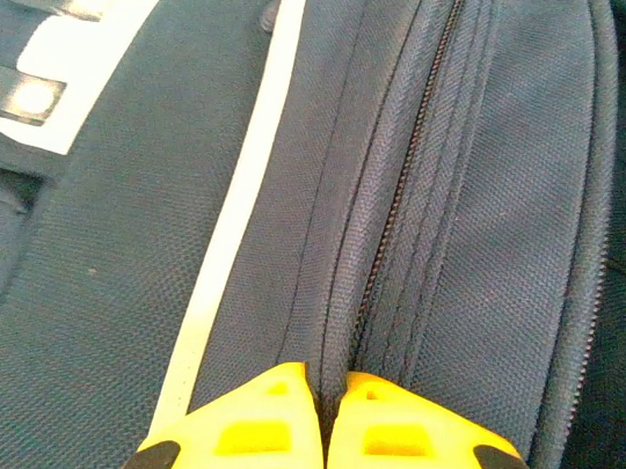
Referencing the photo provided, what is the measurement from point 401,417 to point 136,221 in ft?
0.372

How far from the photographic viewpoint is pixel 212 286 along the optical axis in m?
0.132

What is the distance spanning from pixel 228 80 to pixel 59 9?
0.126 m

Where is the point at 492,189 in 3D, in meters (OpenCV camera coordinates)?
(0.041, -0.010, 0.102)

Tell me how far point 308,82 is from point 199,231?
5.6 centimetres

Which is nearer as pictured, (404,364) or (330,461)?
(330,461)

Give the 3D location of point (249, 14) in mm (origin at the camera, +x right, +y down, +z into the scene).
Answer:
(-24, -84, 173)

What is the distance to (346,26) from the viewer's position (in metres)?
0.121

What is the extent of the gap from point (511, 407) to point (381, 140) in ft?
0.185

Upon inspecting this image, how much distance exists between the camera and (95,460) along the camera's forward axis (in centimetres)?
12.4

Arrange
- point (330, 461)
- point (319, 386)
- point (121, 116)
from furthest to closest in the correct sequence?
1. point (121, 116)
2. point (319, 386)
3. point (330, 461)

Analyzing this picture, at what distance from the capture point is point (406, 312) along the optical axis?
0.089 m

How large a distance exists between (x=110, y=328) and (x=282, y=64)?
0.315 ft

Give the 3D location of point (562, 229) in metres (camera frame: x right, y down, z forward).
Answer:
(0.054, -0.001, 0.097)

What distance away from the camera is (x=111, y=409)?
0.129 meters

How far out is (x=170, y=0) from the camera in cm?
19.1

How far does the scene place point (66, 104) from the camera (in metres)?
0.206

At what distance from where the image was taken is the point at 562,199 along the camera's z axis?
0.326 feet

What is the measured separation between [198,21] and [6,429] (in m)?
0.155

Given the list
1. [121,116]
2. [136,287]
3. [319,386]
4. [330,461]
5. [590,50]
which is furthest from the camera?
[121,116]

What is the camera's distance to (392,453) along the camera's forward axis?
72mm

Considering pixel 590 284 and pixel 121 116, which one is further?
pixel 121 116
